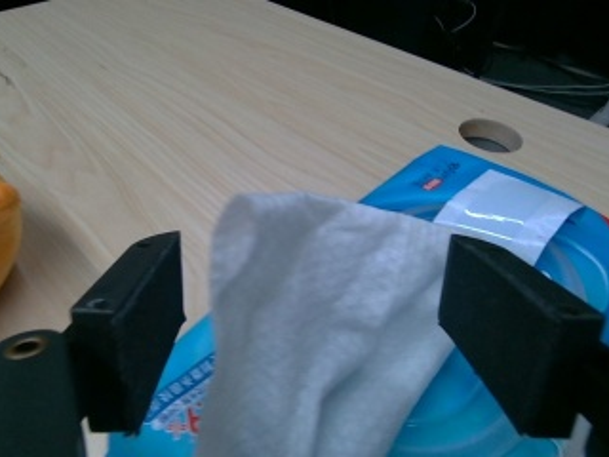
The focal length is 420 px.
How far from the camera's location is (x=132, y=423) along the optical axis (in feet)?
0.218

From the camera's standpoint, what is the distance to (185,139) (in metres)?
0.320

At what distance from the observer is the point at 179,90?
37.5 cm

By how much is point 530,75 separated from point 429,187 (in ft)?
7.010

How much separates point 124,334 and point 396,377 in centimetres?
8.8

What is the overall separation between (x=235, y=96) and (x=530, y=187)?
0.276m

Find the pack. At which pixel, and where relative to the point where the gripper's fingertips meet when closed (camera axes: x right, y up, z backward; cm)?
(571, 258), offset (9.6, -0.4, -4.3)

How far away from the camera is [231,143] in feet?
1.053

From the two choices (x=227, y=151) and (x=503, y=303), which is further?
(x=227, y=151)

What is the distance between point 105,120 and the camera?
334 mm

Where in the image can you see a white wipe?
[316,305]

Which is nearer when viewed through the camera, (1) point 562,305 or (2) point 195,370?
(1) point 562,305

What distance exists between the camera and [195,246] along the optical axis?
24.5 cm

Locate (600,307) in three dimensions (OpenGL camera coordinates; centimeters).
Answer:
(10.1, -2.7, -15.0)

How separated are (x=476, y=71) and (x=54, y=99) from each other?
1689 mm

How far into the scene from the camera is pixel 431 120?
0.360 metres

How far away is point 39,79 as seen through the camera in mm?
377

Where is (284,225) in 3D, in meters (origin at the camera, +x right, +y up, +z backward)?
(-0.005, 0.001, -0.100)

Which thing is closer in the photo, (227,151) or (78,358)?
(78,358)
